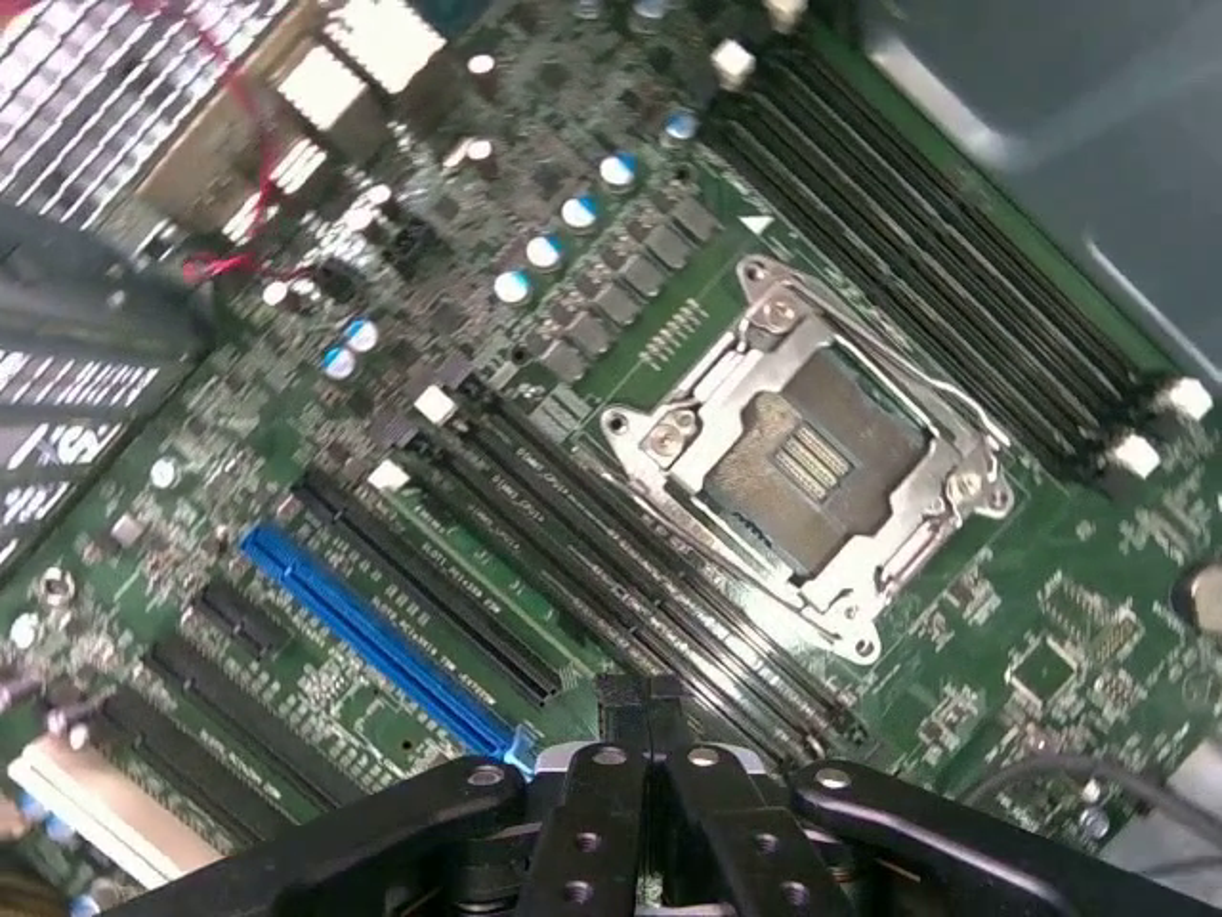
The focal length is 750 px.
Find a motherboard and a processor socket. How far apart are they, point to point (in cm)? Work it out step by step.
Motherboard: pixel (638, 354), depth ≈ 20.8 cm
Processor socket: pixel (808, 457), depth ≈ 20.8 cm
Gap in the image plane ≈ 5.5 cm
Depth gap = 20.8 − 20.8 = 0.0 cm
Total distance = √(gap in the image plane² + depth gap²) = √(5.5² + 0.0²) = 5.5 cm
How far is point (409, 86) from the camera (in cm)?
17.6
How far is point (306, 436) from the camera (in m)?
0.207
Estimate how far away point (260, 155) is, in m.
0.186
